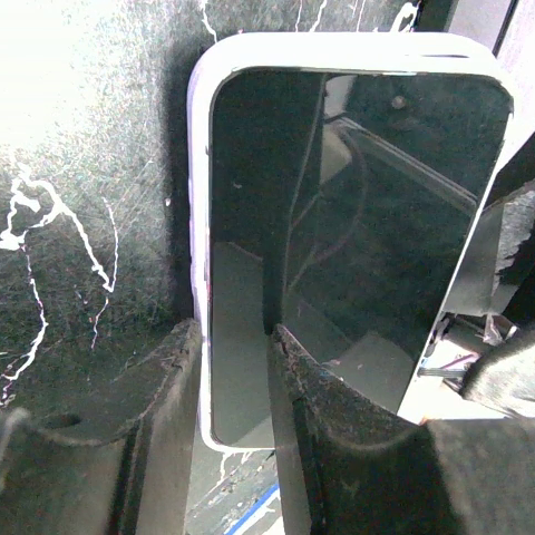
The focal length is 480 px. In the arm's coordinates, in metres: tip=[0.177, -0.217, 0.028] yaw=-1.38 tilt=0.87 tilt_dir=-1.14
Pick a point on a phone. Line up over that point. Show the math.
Phone: pixel (348, 123)
Going straight down, the gripper lands at: (232, 329)
Gap right in the picture ~ 0.023 m
Gap up in the picture ~ 0.063 m
Picture right, in the arm's axes = (cos(yaw), sin(yaw)) = (cos(-1.38), sin(-1.38)) = (0.190, -0.982)
Picture up, in the arm's axes = (-sin(yaw), cos(yaw)) = (0.982, 0.190)
Move = gap right * picture right + gap up * picture up = 0.023 * (0.190, -0.982) + 0.063 * (0.982, 0.190) = (0.066, -0.011) m
New position = tip + move = (0.177, -0.217) + (0.066, -0.011) = (0.243, -0.228) m
Distance to move = sqrt(0.066**2 + (-0.011)**2) = 0.067 m
Lined up to begin with (within 0.02 m)? 0.067 >= 0.02, so no
